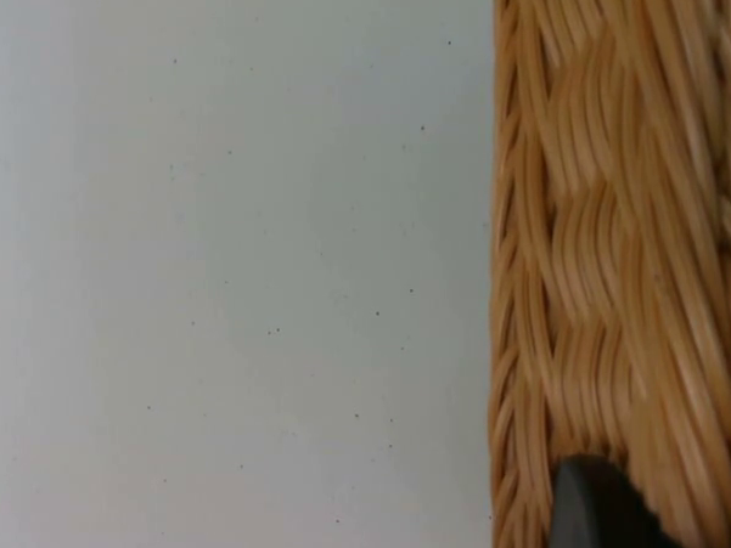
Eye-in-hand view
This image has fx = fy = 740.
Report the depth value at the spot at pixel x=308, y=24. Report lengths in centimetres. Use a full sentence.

The z-distance from the camera to the spot at pixel x=308, y=24 is 23.7 cm.

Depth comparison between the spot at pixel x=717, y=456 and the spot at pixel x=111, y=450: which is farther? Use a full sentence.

Between the spot at pixel x=111, y=450 and the spot at pixel x=717, y=456, the one that lies farther from the camera is the spot at pixel x=111, y=450.

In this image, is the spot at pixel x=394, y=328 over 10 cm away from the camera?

yes

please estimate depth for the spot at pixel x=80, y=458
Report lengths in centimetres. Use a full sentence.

The picture puts the spot at pixel x=80, y=458 at a depth of 19.3 cm.

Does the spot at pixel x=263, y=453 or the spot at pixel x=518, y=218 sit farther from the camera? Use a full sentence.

Of the pair the spot at pixel x=263, y=453 and the spot at pixel x=518, y=218, the one farther out is the spot at pixel x=263, y=453.

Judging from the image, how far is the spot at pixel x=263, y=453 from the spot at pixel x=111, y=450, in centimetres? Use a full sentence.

The spot at pixel x=263, y=453 and the spot at pixel x=111, y=450 are 4.1 cm apart.

